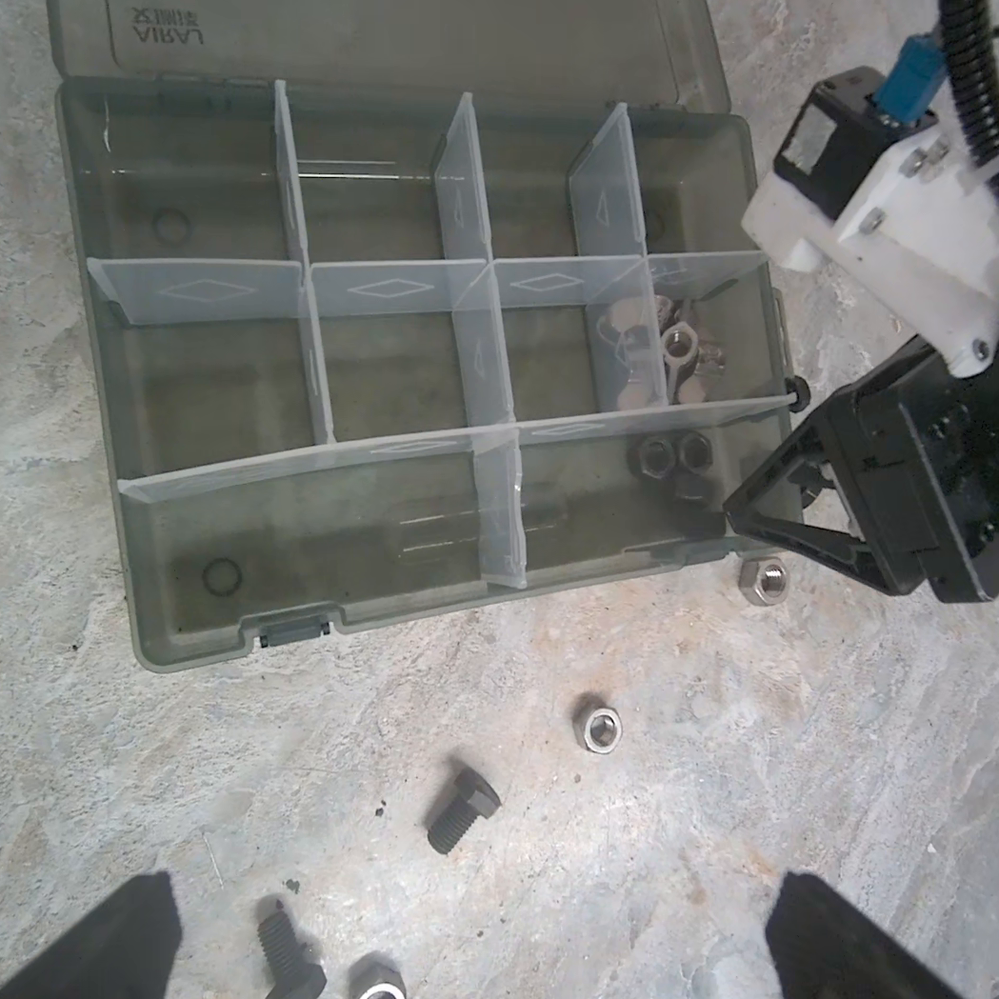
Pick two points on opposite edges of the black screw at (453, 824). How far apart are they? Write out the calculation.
Actual span ≈ 3.8 cm
Edge pixels: (435, 849), (485, 781)
Span in pixels = √((485 - 435)² + (849 - 781)²) = 84 px
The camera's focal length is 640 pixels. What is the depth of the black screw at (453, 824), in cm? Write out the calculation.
Distance = focal length × actual span / span in pixels = 640 × 3.8 / 84 = 29.0 cm
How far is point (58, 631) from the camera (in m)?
0.258
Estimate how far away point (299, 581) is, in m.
0.285
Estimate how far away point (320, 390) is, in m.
0.247
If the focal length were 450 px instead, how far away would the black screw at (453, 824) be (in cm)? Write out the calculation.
Distance = focal length × actual span / span in pixels = 450 × 3.8 / 84 = 20.4 cm
